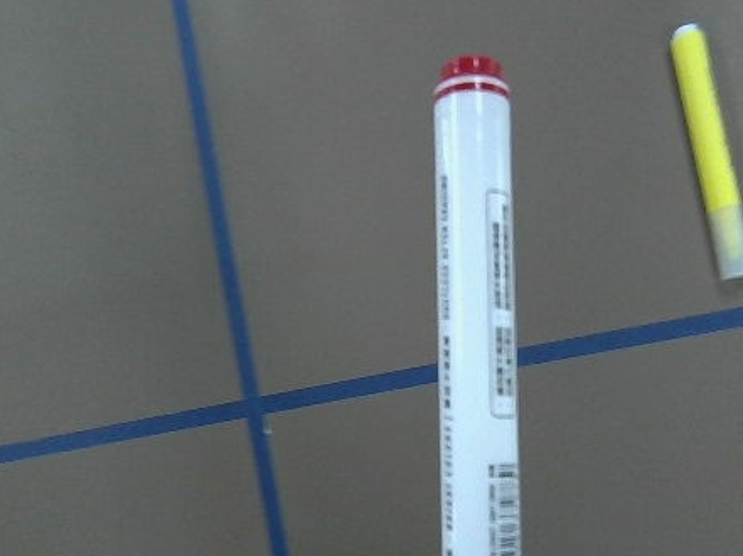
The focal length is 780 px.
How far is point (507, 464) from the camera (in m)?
0.149
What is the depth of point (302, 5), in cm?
42.1
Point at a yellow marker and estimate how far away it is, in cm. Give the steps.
Location: (689, 53)
Endpoints: (684, 26), (738, 276)
Apparent size = √((738 - 684)² + (276 - 26)²) = 256 px
Physical size ≈ 12.4 cm
Depth = focal length · physical size / apparent size = 780 · 12.4 / 256 = 37.8 cm
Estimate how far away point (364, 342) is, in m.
0.401
